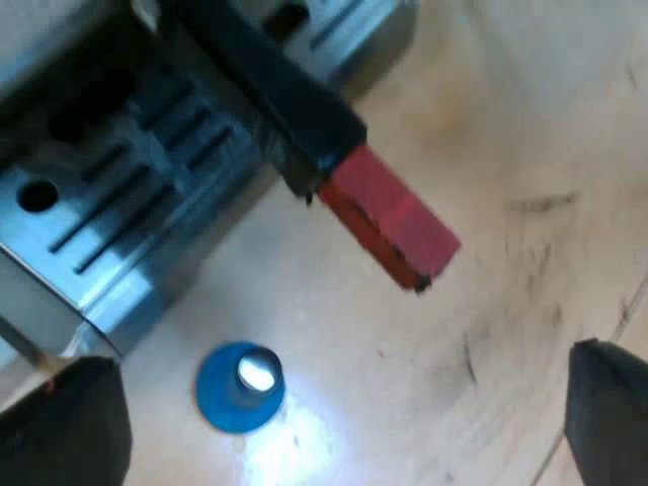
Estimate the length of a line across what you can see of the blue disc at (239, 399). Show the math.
Physical span: about 5.0 cm
Endpoints: (239, 341), (239, 433)
Span in the image = 433 - 341 = 92 px
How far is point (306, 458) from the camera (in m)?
0.351
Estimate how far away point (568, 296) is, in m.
0.431
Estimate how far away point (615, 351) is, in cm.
10.8
